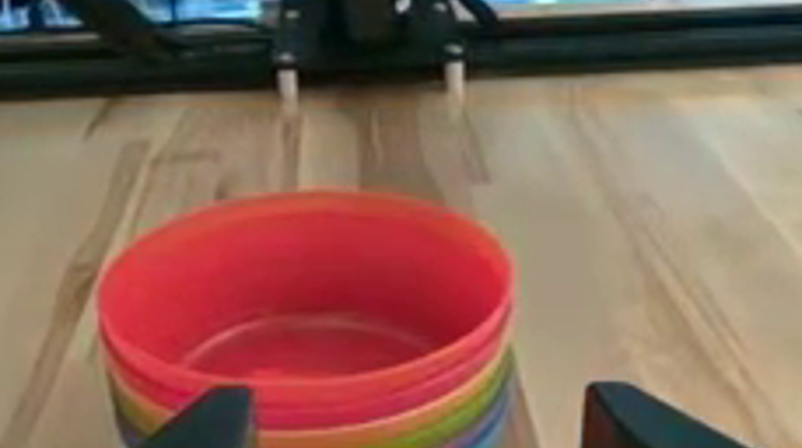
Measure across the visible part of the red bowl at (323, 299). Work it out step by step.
Actual size ≈ 11.5 cm
Edge pixels: (103, 324), (508, 290)
Apparent size = √((508 − 103)² + (324 − 290)²) = 406 px
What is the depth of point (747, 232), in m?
0.53
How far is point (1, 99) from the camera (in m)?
0.77
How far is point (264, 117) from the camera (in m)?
0.71
